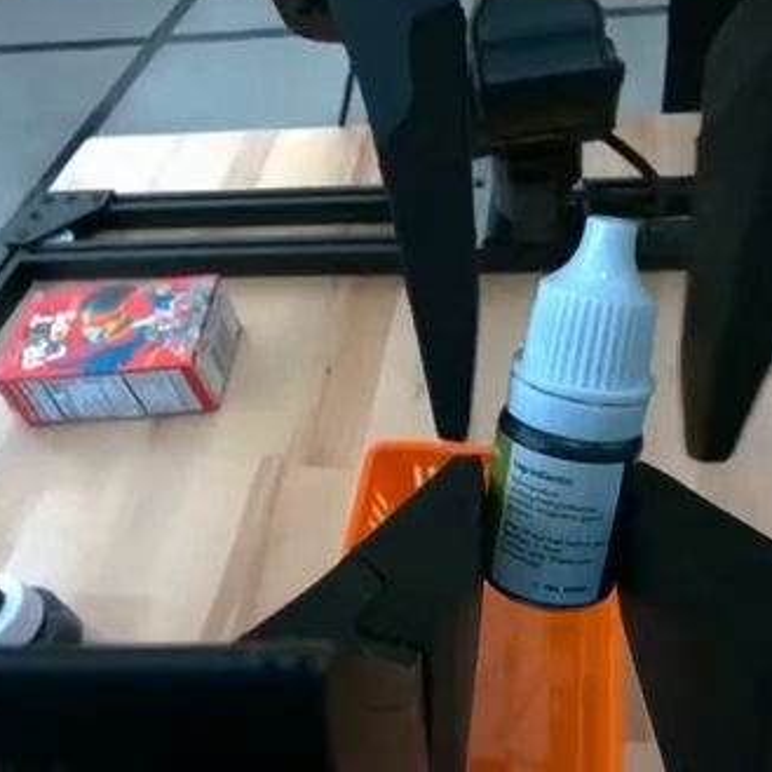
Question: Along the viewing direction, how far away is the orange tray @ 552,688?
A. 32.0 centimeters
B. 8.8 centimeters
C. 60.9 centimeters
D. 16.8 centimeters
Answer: A

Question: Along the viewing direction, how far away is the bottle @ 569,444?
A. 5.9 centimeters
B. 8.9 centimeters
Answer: B

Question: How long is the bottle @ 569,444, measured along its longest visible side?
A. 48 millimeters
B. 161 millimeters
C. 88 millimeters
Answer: A

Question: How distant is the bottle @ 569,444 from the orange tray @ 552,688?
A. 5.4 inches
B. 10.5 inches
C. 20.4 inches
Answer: B

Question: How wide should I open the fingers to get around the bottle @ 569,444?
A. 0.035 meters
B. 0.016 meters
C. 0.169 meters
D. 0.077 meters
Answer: B

